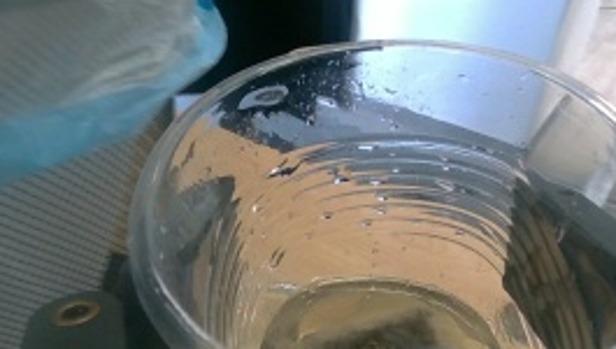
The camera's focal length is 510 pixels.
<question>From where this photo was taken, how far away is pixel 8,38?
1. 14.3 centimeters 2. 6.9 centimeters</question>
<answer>1</answer>
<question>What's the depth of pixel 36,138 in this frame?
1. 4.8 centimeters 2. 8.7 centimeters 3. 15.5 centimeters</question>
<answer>3</answer>
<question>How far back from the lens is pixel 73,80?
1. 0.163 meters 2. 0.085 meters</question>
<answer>1</answer>
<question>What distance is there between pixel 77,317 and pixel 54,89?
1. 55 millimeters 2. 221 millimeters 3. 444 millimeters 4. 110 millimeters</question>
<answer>4</answer>
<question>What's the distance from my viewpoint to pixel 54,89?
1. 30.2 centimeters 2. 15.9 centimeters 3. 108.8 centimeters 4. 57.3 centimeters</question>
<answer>2</answer>
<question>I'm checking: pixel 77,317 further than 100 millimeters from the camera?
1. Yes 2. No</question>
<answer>2</answer>
